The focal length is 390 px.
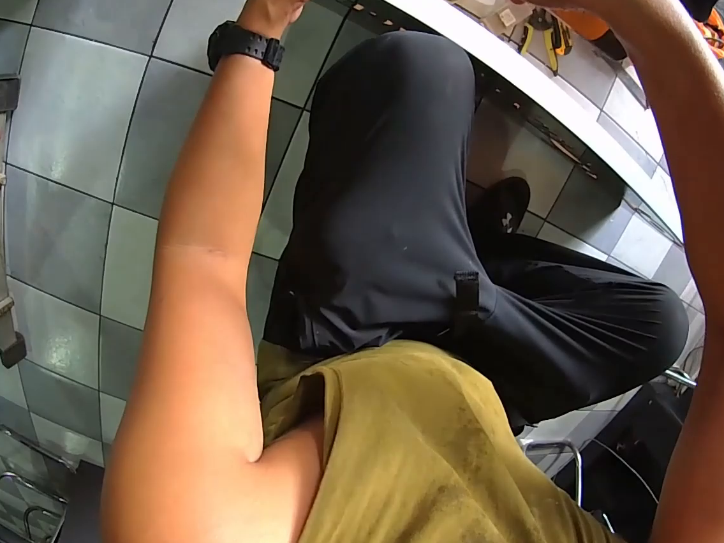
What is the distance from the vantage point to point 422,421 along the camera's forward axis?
0.857 feet

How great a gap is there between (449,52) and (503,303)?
10.84 inches

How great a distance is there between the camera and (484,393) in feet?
1.240

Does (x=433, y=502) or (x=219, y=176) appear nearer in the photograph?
(x=433, y=502)

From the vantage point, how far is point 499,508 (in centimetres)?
20.0

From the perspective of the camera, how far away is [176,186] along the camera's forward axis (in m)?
0.298

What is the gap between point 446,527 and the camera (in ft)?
0.550

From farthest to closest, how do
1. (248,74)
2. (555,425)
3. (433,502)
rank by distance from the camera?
(555,425), (248,74), (433,502)

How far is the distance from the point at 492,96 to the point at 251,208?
56.8 centimetres

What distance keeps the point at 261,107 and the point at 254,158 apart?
47 mm

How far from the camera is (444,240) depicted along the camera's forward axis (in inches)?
14.82

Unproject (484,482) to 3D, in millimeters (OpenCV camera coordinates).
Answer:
(79, 138, 218)

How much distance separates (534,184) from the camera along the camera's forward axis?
0.799 meters

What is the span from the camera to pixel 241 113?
30.0cm

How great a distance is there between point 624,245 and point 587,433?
45.47 inches

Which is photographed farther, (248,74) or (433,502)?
(248,74)

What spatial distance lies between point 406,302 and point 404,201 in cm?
10.7

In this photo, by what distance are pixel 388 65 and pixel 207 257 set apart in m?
0.225

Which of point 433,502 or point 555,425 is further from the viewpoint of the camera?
point 555,425

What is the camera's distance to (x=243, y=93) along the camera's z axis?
0.975ft

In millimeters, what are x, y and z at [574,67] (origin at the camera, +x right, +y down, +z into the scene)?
(455, -419, 656)

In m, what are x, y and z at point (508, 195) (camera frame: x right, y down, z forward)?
(0.309, -0.156, 0.773)

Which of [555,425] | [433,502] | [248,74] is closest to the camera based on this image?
[433,502]
